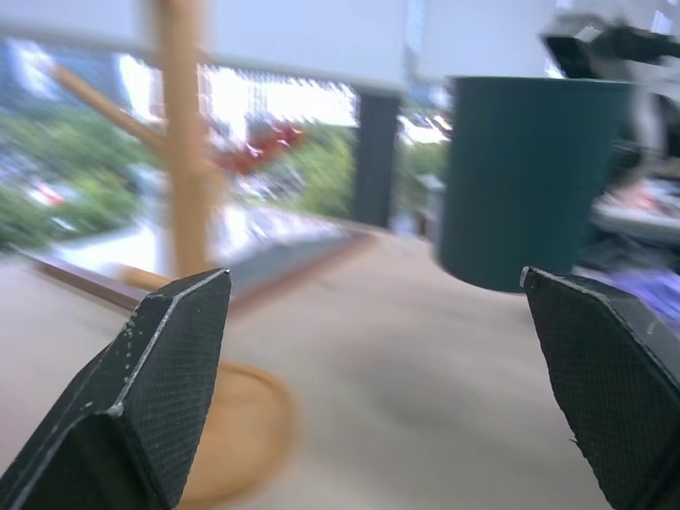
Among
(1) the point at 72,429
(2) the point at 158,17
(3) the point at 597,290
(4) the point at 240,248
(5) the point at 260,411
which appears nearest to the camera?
(1) the point at 72,429

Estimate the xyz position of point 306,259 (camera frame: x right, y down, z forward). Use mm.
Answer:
(-46, 5, 597)

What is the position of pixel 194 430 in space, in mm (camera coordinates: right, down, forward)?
(-27, 32, 77)

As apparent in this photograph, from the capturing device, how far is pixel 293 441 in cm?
27.2

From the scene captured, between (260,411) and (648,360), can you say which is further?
(260,411)

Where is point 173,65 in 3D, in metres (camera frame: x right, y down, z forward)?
(-0.081, -0.094, 0.204)

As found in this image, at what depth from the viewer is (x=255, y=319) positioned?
443 mm

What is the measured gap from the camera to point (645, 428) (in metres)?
0.061

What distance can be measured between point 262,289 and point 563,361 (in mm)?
425

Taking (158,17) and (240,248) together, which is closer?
(158,17)

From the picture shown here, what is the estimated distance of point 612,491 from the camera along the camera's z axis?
6.8 centimetres

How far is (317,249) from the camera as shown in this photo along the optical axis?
2.101ft

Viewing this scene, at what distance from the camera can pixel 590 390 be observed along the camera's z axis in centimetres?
7.3

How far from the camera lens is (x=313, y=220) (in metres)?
0.786

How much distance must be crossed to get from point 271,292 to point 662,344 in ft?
1.443

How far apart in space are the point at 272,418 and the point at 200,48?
226mm

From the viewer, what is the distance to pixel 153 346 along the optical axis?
2.51 inches

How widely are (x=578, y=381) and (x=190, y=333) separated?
7.2 centimetres

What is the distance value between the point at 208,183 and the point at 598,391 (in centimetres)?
20.1

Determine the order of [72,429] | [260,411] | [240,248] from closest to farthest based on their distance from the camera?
[72,429], [260,411], [240,248]

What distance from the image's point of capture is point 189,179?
22.6cm
